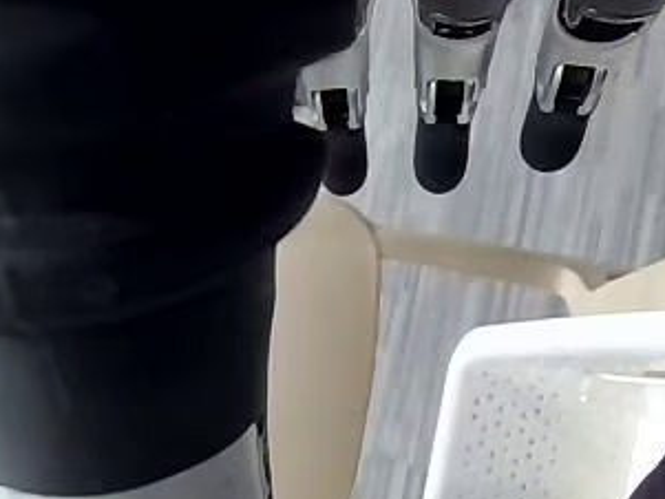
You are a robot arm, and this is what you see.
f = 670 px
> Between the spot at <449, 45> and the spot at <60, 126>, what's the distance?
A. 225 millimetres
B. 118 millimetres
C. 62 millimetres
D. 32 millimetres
B. 118 millimetres
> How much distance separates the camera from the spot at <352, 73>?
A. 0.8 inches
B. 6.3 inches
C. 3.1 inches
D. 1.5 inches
B. 6.3 inches
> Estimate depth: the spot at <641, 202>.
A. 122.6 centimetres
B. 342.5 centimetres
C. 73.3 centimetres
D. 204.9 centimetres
A. 122.6 centimetres
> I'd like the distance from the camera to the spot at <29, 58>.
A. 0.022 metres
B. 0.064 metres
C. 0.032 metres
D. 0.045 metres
D. 0.045 metres
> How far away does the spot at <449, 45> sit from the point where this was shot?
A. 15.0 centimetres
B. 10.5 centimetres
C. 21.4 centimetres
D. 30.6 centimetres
A. 15.0 centimetres
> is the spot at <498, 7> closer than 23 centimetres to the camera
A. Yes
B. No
A. Yes
